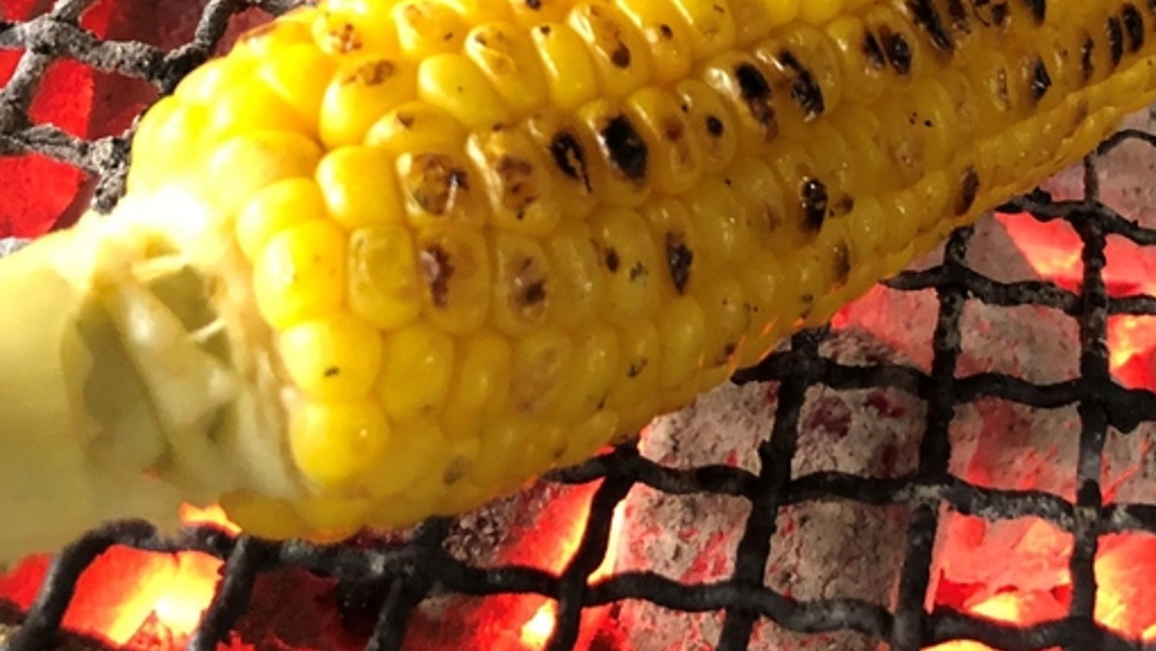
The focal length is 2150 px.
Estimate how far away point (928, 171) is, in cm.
26.2
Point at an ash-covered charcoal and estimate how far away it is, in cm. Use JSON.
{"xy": [794, 559], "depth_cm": 33.3}
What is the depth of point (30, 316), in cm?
20.7
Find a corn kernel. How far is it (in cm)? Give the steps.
Pixel: (300, 273)
Opposite edges: (270, 325), (332, 225)
Apparent size = sqrt((332 - 270)^2 + (325 - 225)^2) = 118 px
Real size ≈ 1.2 cm
Depth = focal length * real size / apparent size = 2150 * 1.2 / 118 = 21.9 cm
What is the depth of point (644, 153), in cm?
23.6
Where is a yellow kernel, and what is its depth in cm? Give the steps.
Pixel: (257, 166)
Opposite edges: (207, 187), (316, 144)
Apparent size = sqrt((316 - 207)^2 + (187 - 144)^2) = 117 px
Real size ≈ 1.2 cm
Depth = focal length * real size / apparent size = 2150 * 1.2 / 117 = 22.1 cm
